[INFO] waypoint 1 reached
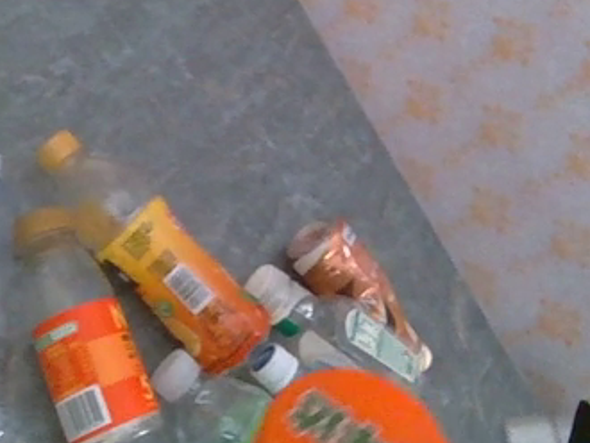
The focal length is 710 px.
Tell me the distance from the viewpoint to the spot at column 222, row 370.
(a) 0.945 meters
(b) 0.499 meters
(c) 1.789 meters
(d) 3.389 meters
(b) 0.499 meters
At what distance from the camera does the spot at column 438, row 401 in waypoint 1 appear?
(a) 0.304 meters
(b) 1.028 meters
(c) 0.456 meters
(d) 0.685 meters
(d) 0.685 meters
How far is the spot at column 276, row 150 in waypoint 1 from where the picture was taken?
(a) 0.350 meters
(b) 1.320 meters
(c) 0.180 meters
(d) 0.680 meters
(d) 0.680 meters
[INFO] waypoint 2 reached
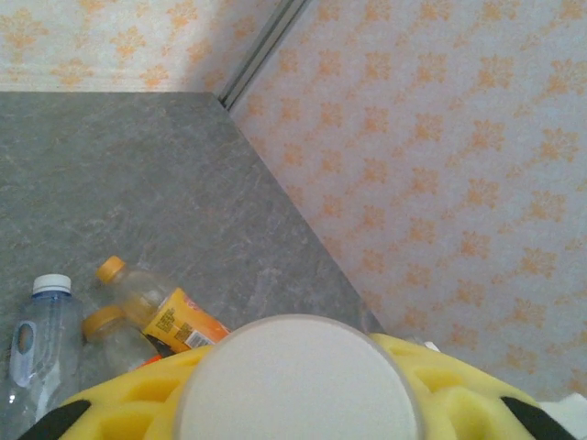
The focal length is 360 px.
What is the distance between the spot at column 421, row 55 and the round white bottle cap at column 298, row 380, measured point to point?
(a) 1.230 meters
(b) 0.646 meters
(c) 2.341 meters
(b) 0.646 meters
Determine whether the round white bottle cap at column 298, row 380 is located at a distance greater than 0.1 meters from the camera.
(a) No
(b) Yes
(a) No
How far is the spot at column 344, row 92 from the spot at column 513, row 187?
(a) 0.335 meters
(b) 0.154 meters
(a) 0.335 meters
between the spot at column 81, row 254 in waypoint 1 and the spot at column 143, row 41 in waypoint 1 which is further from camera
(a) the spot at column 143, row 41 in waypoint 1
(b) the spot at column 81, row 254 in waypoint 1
(a) the spot at column 143, row 41 in waypoint 1
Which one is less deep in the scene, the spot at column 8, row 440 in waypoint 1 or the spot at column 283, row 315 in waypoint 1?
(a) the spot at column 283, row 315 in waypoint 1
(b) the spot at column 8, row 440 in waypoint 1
(b) the spot at column 8, row 440 in waypoint 1
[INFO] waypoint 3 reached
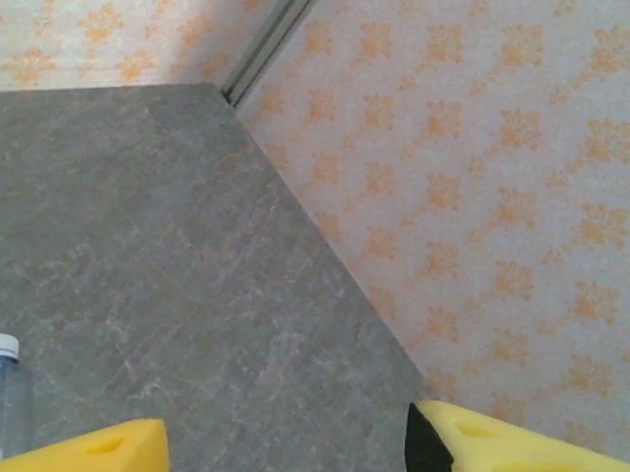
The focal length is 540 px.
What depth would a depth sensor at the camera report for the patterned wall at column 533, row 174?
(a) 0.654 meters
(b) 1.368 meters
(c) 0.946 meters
(a) 0.654 meters
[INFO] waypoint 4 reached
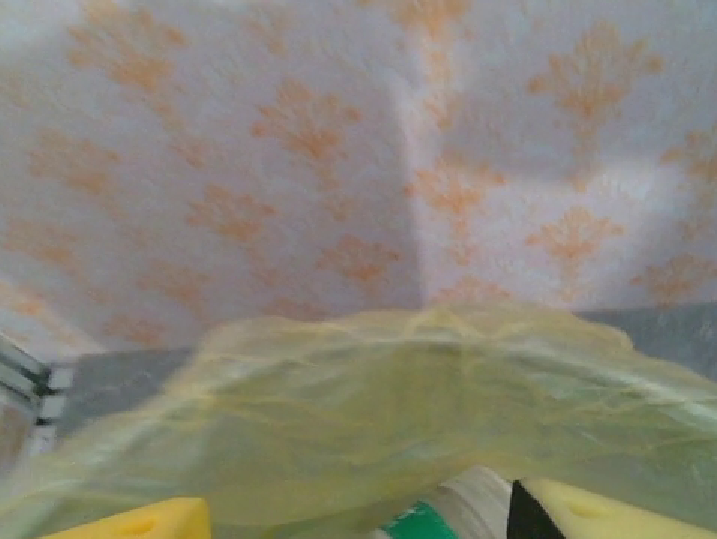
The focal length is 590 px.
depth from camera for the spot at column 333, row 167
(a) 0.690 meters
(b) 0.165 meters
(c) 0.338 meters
(c) 0.338 meters
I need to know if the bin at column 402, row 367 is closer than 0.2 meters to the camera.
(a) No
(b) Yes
(b) Yes
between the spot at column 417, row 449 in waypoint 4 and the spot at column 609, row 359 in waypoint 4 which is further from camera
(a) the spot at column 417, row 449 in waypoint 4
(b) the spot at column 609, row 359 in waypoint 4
(a) the spot at column 417, row 449 in waypoint 4
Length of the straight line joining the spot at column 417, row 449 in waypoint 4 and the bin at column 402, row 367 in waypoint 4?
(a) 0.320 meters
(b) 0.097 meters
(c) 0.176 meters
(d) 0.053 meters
(d) 0.053 meters
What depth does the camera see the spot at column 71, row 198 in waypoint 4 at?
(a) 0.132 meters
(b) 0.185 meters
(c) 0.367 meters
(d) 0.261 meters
(c) 0.367 meters
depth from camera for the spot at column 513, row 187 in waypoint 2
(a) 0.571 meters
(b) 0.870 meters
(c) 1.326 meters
(a) 0.571 meters
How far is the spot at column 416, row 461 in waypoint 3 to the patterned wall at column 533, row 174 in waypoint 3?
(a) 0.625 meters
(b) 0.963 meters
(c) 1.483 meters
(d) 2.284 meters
(a) 0.625 meters
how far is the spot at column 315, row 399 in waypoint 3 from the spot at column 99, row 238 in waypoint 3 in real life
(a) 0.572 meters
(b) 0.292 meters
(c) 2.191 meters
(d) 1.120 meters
(b) 0.292 meters
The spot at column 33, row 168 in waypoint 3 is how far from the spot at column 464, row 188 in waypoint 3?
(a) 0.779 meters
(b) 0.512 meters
(b) 0.512 meters
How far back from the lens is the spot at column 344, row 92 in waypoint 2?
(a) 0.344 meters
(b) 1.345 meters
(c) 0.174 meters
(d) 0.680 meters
(d) 0.680 meters
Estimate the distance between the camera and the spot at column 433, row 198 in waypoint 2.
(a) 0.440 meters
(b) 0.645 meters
(b) 0.645 meters
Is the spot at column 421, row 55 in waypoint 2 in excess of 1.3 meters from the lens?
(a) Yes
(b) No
(b) No
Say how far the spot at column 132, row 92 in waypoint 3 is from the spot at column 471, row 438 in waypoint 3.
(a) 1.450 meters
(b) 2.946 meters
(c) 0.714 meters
(c) 0.714 meters
